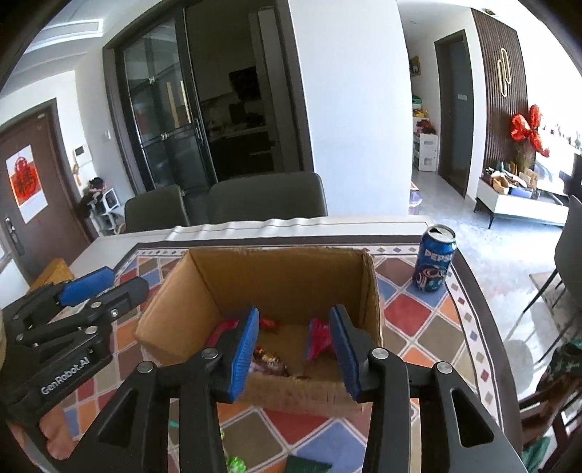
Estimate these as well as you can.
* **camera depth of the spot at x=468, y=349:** 9 in
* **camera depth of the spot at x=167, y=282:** 9 in
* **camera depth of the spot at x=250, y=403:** 9 in
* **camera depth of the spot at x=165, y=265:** 21 in
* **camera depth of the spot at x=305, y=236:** 21 in
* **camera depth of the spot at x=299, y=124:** 43 in
